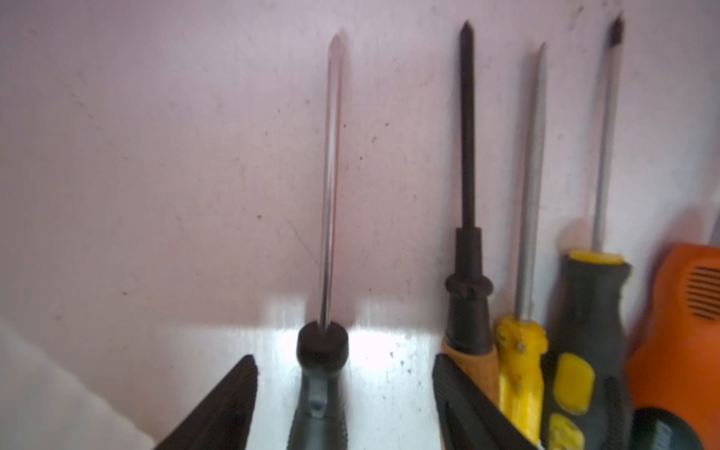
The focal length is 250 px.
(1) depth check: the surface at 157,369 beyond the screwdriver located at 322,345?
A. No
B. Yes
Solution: B.
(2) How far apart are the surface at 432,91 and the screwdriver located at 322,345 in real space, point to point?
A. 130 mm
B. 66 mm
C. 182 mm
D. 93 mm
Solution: D.
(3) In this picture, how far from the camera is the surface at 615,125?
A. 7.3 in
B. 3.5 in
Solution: B.
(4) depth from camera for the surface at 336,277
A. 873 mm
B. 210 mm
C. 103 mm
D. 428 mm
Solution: C.
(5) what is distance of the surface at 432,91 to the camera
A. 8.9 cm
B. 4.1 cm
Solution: A.
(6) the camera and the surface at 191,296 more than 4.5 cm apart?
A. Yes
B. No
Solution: A.
